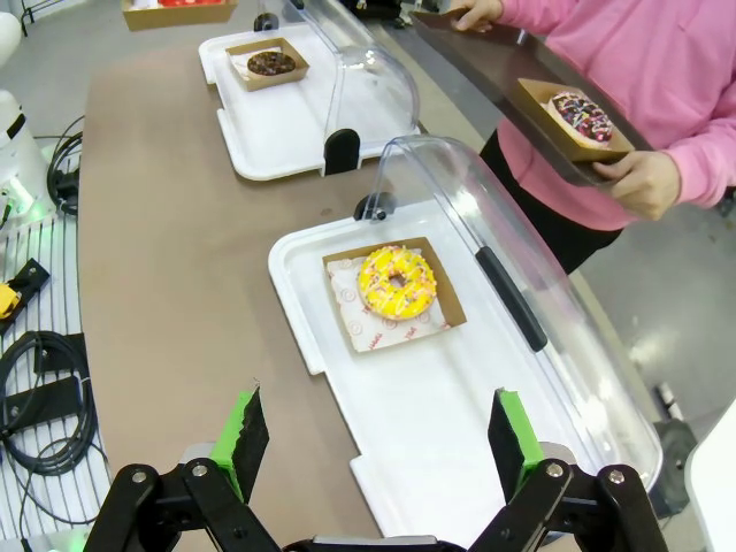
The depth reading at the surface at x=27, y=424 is 0.46 meters.
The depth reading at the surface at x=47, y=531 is 0.40 meters.
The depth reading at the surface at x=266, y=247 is 0.53 meters.
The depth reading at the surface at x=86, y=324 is 0.44 meters.
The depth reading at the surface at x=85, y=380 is 0.51 meters.
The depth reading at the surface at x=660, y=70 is 0.42 meters.
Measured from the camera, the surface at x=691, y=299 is 1.90 meters away.
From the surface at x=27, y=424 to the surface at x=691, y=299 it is 2.81 meters.
